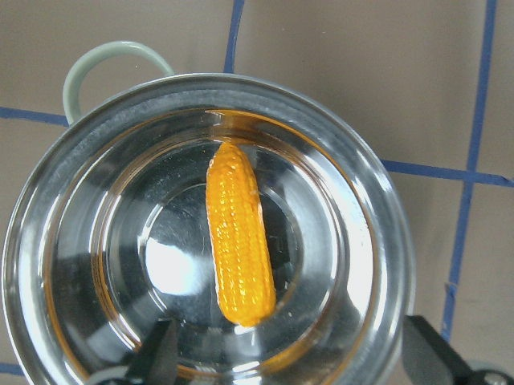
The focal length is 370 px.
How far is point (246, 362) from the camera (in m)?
0.296
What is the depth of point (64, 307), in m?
0.251
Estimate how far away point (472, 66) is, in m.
0.348
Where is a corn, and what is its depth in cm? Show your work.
Position in the image: (245, 289)
Opposite edges: (227, 143), (250, 326)
Apparent span = sqrt((250 - 227)^2 + (326 - 143)^2) = 184 px
Actual span ≈ 14.0 cm
Distance from the camera = focal length * actual span / apparent span = 370 * 14.0 / 184 = 28.2 cm
